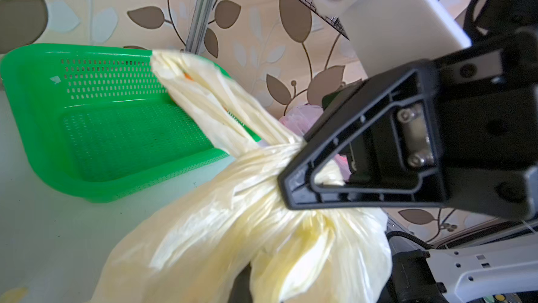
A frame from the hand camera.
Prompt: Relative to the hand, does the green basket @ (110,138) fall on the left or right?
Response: Left, that's it.

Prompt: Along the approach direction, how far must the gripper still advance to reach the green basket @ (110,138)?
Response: Something like 27.4 centimeters.

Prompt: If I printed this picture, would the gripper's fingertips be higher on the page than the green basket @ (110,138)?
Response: No.

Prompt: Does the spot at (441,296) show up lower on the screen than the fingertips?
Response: Yes.

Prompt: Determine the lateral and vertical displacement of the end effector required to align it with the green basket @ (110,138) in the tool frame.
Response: Move 26.5 centimeters left and 6.3 centimeters down.

